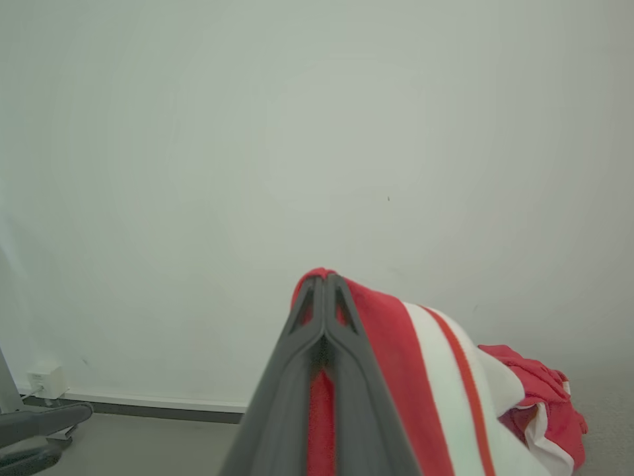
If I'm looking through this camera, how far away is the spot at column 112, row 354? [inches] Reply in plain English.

The spot at column 112, row 354 has a depth from the camera of 35.3 in.

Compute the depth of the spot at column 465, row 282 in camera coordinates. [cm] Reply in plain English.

The estimated depth of the spot at column 465, row 282 from the camera is 65.7 cm.

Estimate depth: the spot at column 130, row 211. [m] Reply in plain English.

The spot at column 130, row 211 lies at roughly 0.782 m from the camera.

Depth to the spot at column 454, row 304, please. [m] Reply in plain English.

In camera coordinates, the spot at column 454, row 304 has a depth of 0.672 m.

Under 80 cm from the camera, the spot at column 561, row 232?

Yes.

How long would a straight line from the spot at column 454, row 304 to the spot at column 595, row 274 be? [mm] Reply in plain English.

The 3D distance between the spot at column 454, row 304 and the spot at column 595, row 274 comes to 273 mm.

